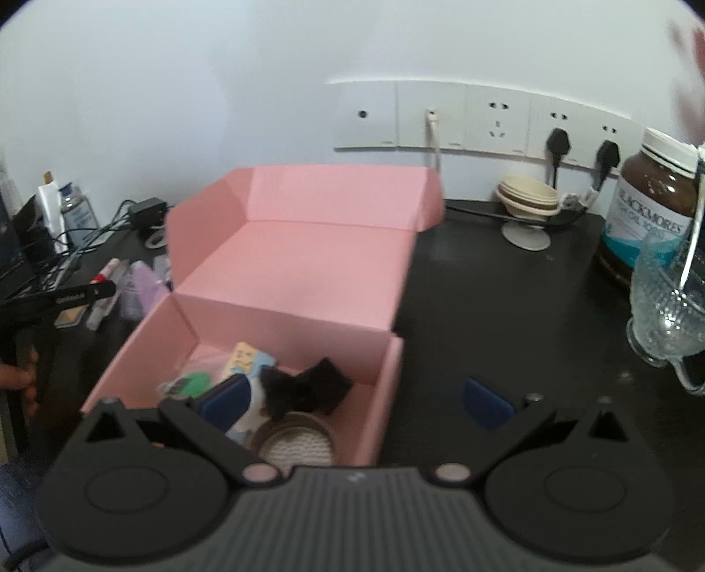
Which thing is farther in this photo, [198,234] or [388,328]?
[198,234]

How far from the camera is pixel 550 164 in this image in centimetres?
35.3

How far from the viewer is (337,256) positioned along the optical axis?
23.5 centimetres

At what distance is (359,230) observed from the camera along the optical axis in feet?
0.859

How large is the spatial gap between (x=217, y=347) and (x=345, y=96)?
1.059ft

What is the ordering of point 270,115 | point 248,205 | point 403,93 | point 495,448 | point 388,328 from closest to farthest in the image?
point 495,448
point 388,328
point 248,205
point 403,93
point 270,115

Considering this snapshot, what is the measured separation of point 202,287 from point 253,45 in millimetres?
331

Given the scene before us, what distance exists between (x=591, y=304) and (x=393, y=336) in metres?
0.222

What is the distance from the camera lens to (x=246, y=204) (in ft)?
0.946

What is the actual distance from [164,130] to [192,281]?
353mm

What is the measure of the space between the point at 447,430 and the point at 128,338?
0.977ft

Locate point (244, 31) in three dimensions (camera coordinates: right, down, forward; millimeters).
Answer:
(-140, -344, 295)

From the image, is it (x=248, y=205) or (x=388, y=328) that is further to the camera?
(x=248, y=205)

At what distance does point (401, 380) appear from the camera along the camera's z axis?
0.219 meters

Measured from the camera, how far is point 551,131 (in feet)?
1.052

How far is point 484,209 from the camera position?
1.265 ft

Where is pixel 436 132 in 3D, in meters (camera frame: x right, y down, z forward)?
(0.096, -0.192, 0.333)

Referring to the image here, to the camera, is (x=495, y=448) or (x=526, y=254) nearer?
(x=495, y=448)

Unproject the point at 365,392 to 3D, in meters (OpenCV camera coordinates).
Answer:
(0.007, 0.061, 0.209)

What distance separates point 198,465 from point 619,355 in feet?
0.987

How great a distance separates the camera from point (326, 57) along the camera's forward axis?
1.041ft

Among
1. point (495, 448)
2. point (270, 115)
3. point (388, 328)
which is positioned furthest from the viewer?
point (270, 115)

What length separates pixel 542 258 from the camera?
305 millimetres
